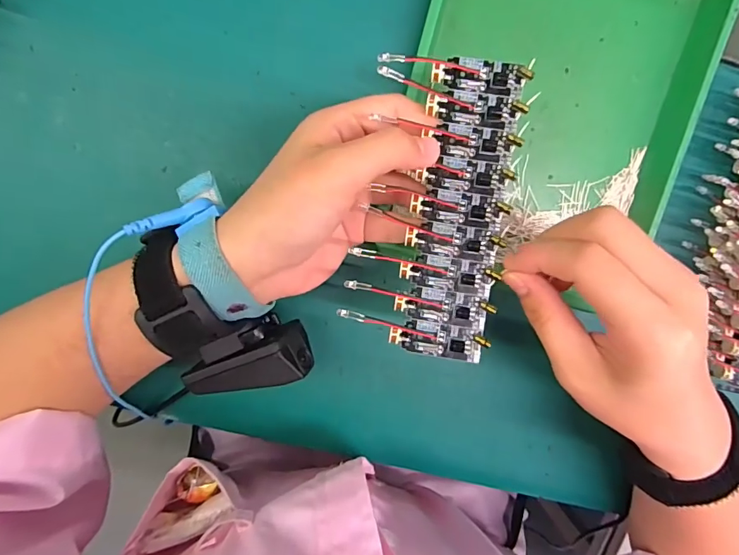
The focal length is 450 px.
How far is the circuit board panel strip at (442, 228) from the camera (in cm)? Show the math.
Endpoints: (462, 56), (415, 353)
Actual size ≈ 14.0 cm
Size in the image = √((462 − 415)² + (353 − 56)²) = 301 px
Depth = focal length × actual size ÷ size in the image = 450 × 14.0 ÷ 301 = 20.9 cm
